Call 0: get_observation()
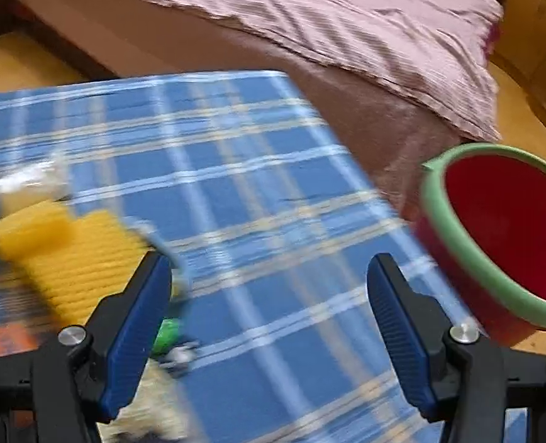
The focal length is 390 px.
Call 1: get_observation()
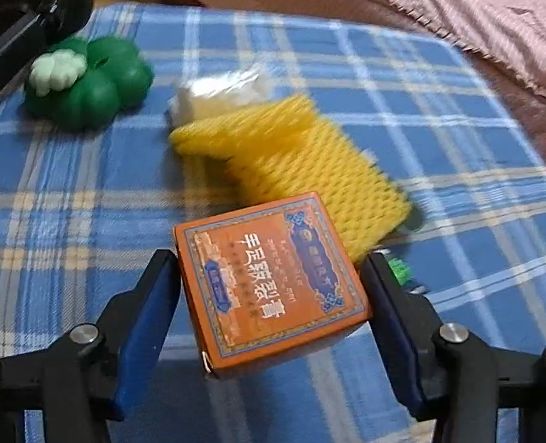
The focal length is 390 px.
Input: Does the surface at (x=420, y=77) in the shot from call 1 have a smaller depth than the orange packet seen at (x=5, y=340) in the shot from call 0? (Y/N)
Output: N
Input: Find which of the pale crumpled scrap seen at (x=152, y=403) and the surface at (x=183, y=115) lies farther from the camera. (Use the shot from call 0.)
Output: the surface at (x=183, y=115)
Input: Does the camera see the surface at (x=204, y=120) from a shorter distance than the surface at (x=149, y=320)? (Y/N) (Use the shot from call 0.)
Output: N
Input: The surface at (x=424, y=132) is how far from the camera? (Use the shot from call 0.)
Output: about 70.9cm
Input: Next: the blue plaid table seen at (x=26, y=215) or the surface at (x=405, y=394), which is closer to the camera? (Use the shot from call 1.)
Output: the surface at (x=405, y=394)
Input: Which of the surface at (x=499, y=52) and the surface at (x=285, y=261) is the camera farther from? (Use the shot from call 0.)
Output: the surface at (x=499, y=52)
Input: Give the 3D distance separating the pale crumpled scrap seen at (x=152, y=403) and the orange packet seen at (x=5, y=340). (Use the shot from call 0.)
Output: about 8.4cm
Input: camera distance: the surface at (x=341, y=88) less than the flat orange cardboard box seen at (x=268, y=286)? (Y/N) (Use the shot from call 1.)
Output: N
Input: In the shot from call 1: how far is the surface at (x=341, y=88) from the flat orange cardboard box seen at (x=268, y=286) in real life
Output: about 24.7cm
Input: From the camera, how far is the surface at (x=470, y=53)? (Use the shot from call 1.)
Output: about 65.2cm
